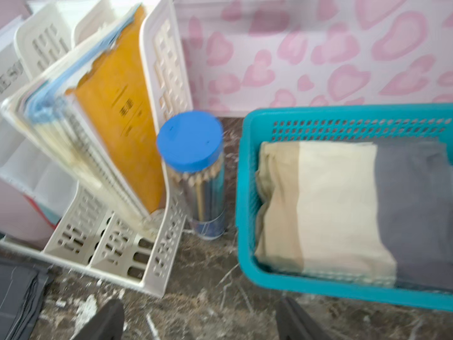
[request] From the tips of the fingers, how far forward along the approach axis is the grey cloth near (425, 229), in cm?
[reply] 17.3 cm more.
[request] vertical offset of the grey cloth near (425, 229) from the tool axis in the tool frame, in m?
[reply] Move the gripper 0.084 m down.
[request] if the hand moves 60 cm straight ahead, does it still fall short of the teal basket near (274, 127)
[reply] nope
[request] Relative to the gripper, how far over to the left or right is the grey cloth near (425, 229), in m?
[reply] Looks like 0.306 m to the right.
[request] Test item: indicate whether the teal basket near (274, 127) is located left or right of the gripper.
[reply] Right!
